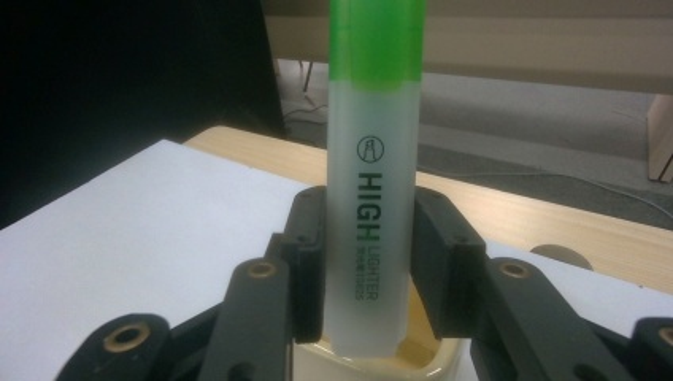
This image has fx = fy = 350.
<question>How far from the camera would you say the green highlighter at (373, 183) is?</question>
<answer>About 8.7cm.</answer>
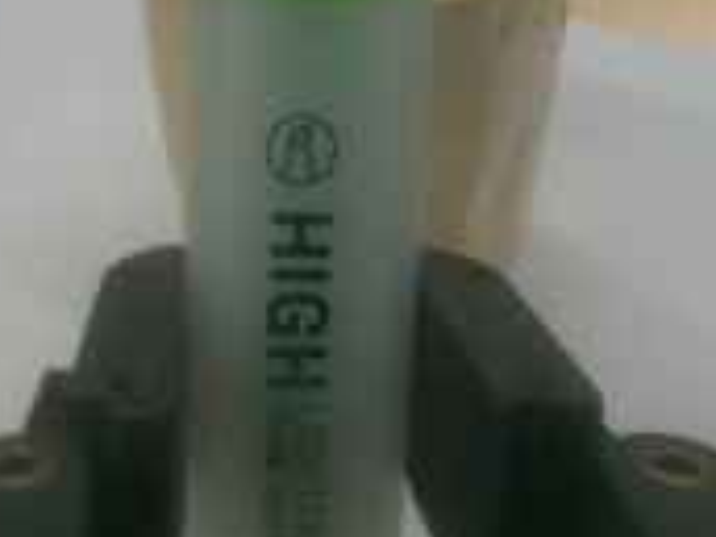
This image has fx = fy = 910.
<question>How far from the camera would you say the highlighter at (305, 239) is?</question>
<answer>About 8.6cm.</answer>
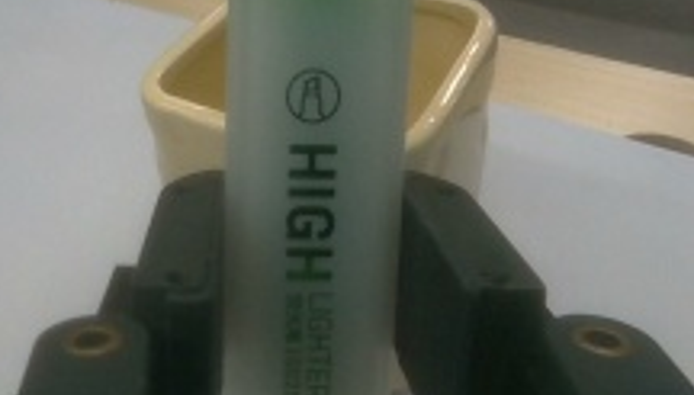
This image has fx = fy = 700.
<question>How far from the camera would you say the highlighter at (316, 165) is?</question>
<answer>About 8.6cm.</answer>
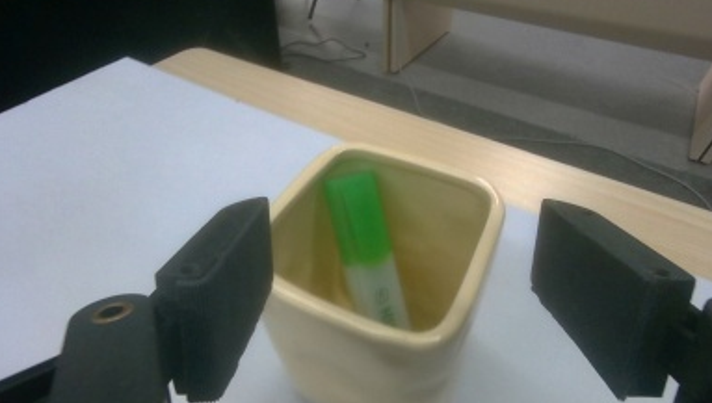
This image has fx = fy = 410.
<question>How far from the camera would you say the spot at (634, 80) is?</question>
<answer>About 175.0cm.</answer>
